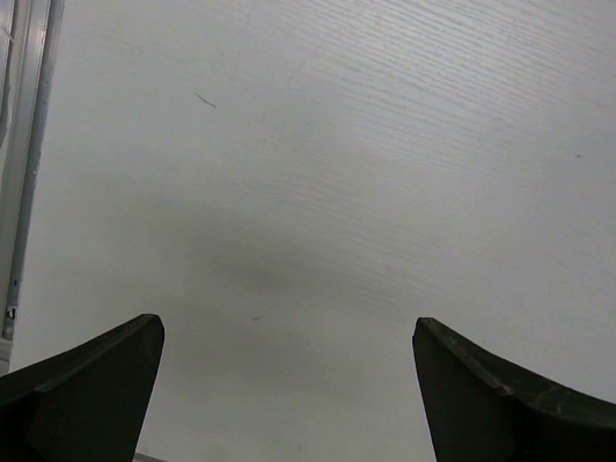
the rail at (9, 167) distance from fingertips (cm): 23.8
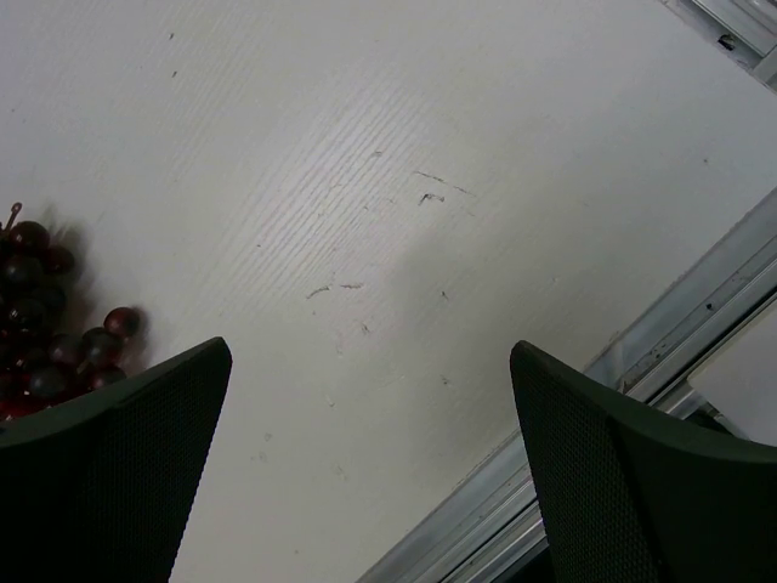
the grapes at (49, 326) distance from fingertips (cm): 26.2
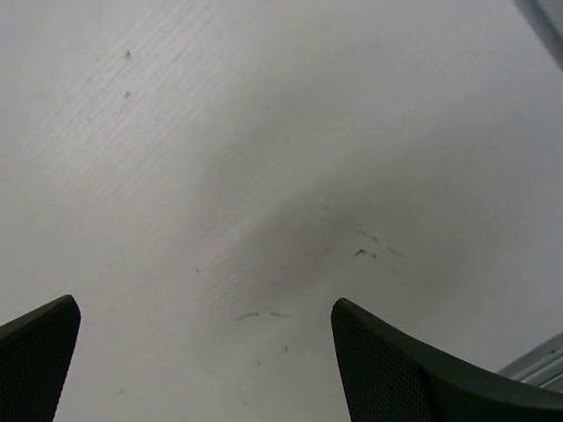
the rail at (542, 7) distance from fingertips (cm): 24.3
